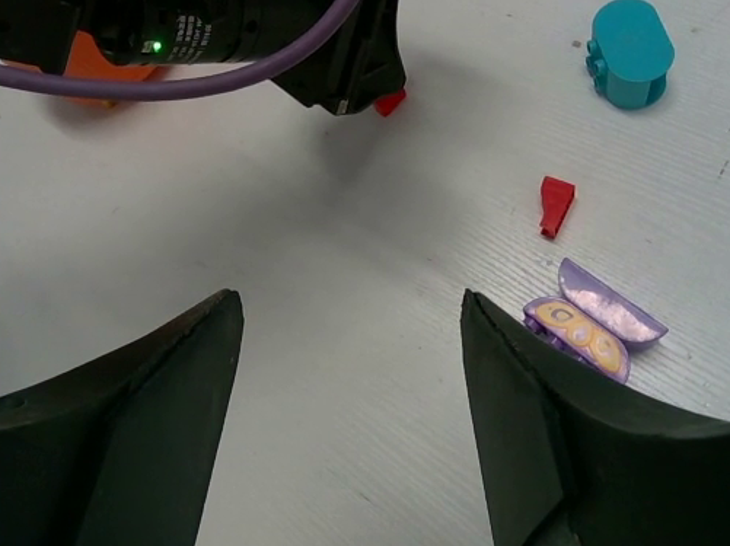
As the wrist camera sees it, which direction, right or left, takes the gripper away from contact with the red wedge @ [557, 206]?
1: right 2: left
2
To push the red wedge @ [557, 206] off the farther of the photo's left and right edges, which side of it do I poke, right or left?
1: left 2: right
2
